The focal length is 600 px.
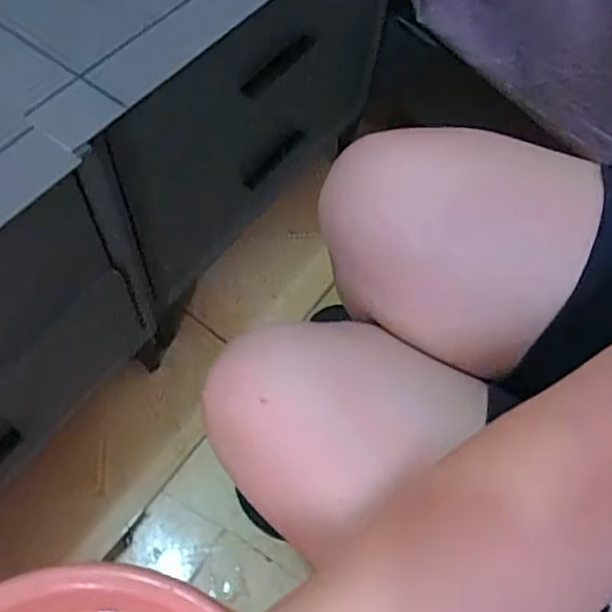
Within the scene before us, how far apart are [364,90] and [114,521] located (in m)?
0.629

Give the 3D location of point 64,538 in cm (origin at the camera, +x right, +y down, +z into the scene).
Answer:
(-29.4, 27.7, 75.9)

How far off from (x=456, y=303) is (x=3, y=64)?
0.406m

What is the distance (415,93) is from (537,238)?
474 millimetres

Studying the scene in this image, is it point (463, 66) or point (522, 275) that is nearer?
point (522, 275)

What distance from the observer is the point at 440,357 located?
41.7 cm

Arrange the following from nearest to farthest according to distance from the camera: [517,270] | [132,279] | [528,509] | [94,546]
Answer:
[528,509]
[517,270]
[132,279]
[94,546]

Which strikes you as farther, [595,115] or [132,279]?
[595,115]

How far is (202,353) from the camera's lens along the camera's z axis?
87.4 centimetres

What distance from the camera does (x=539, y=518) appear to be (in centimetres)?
29.5

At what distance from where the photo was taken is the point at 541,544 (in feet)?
0.971

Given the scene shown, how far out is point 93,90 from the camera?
45.3 centimetres

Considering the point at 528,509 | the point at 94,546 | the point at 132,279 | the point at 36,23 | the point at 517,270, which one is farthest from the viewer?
the point at 94,546

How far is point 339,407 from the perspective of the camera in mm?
364

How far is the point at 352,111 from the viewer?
31.18 inches

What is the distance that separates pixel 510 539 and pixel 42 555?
0.639 m

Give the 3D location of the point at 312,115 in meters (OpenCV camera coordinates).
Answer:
(0.008, -0.246, 0.753)

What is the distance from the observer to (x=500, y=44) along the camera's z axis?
2.322 ft

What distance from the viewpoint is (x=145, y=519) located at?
75.8cm

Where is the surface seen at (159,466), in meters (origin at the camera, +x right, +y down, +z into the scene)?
(-0.192, 0.205, 0.807)

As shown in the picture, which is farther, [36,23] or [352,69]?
[352,69]

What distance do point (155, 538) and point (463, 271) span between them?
555 mm

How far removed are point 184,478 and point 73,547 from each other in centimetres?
15.4
